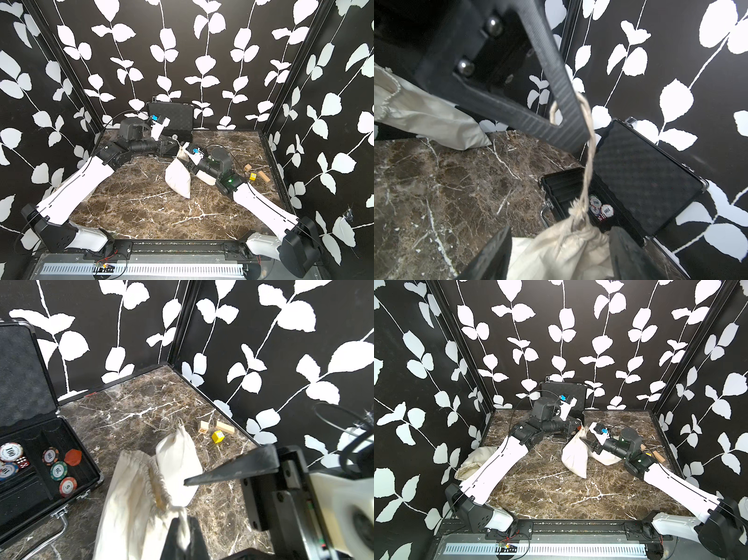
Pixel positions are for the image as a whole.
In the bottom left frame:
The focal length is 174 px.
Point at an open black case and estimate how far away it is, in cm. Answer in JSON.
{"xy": [9, 491], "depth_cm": 34.4}
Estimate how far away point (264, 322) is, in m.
0.559
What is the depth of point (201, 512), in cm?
46.3
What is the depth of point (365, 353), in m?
0.451
